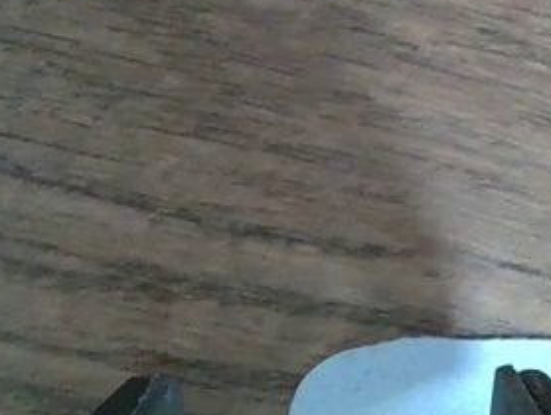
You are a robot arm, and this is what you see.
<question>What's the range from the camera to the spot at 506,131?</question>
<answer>10.2 centimeters</answer>
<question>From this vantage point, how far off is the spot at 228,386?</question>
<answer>10.3 centimeters</answer>
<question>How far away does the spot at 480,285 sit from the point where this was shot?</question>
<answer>10.6 centimeters</answer>
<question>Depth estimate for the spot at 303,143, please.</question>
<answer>9.8 centimeters</answer>
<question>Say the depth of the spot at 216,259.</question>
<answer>9.9 centimeters</answer>
